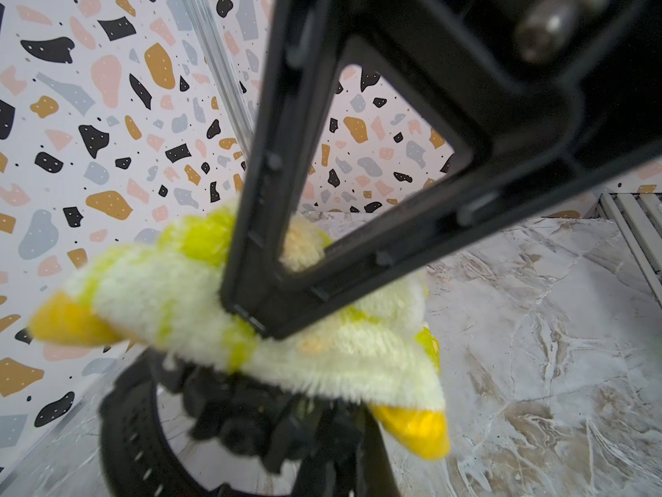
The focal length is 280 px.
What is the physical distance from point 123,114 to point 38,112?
0.353ft

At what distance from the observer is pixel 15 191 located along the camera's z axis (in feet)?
1.209

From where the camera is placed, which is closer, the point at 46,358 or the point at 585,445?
the point at 585,445

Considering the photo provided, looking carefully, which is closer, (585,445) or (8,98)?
(585,445)

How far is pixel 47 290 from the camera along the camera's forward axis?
0.400 meters

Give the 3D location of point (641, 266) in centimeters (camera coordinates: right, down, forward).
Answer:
(42.7, 2.3, 37.4)

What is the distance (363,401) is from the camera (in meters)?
0.072

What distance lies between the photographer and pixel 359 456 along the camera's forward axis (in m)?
0.067

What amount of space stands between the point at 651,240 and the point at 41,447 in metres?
0.903

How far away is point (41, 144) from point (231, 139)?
13.55 inches

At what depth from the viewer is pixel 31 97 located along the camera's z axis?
0.378 meters

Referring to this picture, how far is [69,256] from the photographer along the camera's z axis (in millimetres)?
420

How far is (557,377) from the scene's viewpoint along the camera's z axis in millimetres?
293

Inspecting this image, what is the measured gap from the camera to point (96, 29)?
1.426ft

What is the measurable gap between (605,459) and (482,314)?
0.166 m

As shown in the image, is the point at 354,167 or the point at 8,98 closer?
the point at 8,98

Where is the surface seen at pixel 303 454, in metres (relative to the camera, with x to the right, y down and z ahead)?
(-0.006, 0.042, 0.060)
